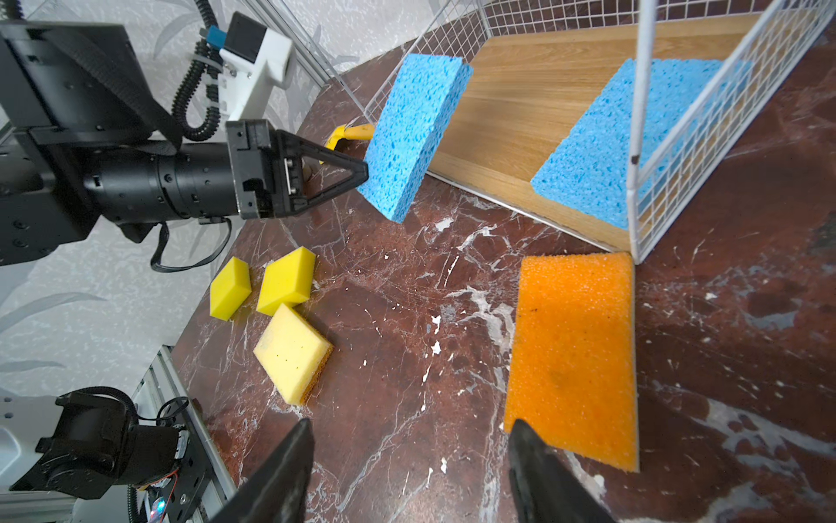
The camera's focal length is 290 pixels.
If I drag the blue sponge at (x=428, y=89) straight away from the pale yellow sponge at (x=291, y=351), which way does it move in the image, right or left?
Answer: Right.
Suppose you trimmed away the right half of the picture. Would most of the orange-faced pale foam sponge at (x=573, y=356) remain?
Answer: No.
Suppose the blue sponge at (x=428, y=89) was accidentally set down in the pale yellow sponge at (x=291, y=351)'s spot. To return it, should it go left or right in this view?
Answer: Right.
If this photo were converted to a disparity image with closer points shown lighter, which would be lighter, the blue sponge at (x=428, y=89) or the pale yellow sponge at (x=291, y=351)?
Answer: The blue sponge.
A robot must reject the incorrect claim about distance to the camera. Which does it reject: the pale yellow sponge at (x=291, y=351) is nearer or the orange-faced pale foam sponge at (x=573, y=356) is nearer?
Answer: The pale yellow sponge is nearer.
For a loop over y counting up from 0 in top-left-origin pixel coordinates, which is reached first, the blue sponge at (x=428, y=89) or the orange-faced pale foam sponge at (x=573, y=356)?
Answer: The blue sponge.
